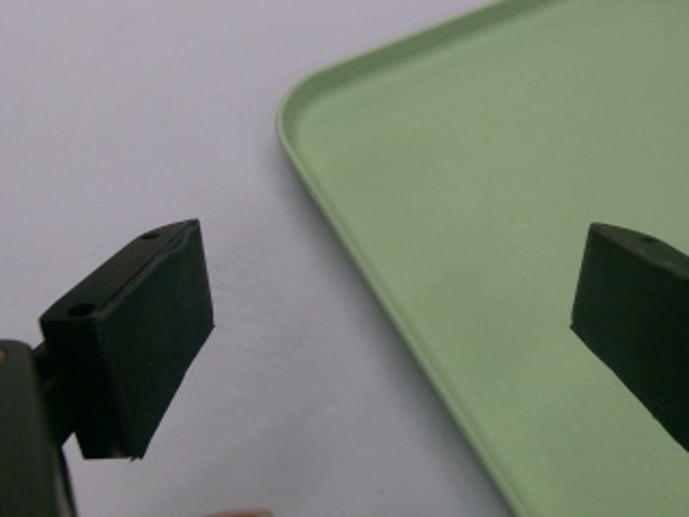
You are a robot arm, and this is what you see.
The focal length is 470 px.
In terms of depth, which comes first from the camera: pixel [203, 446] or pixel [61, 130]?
For pixel [203, 446] versus pixel [61, 130], closer to the camera is pixel [203, 446].
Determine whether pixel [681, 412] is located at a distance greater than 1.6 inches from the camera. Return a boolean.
true
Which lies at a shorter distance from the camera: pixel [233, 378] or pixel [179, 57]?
For pixel [233, 378] versus pixel [179, 57], closer to the camera is pixel [233, 378].
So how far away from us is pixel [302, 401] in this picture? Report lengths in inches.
The estimated depth of pixel [302, 401] from the camera is 6.3 inches.
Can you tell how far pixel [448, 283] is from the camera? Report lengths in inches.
Pixel [448, 283] lies at roughly 6.9 inches from the camera.
